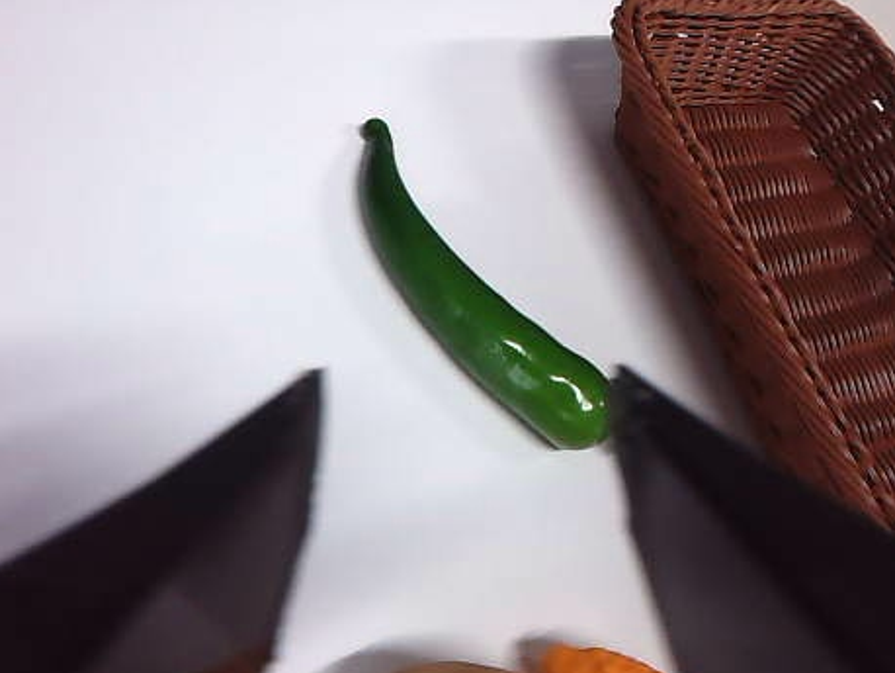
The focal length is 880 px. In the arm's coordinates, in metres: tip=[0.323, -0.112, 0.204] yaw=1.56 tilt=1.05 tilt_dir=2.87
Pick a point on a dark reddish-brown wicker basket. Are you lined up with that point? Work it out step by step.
Dark reddish-brown wicker basket: at (845, 278)
Where the gripper would land if lowered vertically: (222, 645)
Error right in the picture ≈ 0.275 m
Error up in the picture ≈ 0.182 m
Picture right, in the arm's axes = (cos(yaw), sin(yaw)) = (cos(1.56), sin(1.56)) = (0.011, 1.000)
Picture up, in the arm's axes = (-sin(yaw), cos(yaw)) = (-1.000, 0.011)
Move = error right × picture right + error up × picture up = 0.275 × (0.011, 1.000) + 0.182 × (-1.000, 0.011) = (-0.179, 0.277) m
New position = tip + move = (0.323, -0.112) + (-0.179, 0.277) = (0.144, 0.165) m
Distance to move = √((-0.179)² + 0.277²) = 0.330 m
Lined up (within 0.02 m)? 0.330 ≥ 0.02, so no
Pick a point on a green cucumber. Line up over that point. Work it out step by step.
Green cucumber: at (464, 298)
Where the gripper would land if lowered vertically: (222, 645)
Error right in the picture ≈ 0.063 m
Error up in the picture ≈ 0.114 m
Picture right, in the arm's axes = (cos(yaw), sin(yaw)) = (cos(1.56), sin(1.56)) = (0.011, 1.000)
Picture up, in the arm's axes = (-sin(yaw), cos(yaw)) = (-1.000, 0.011)
Move = error right × picture right + error up × picture up = 0.063 × (0.011, 1.000) + 0.114 × (-1.000, 0.011) = (-0.113, 0.064) m
New position = tip + move = (0.323, -0.112) + (-0.113, 0.064) = (0.210, -0.048) m
Distance to move = √((-0.113)² + 0.064²) = 0.130 m
Already lined up (within 0.02 m)? 0.130 ≥ 0.02, so no
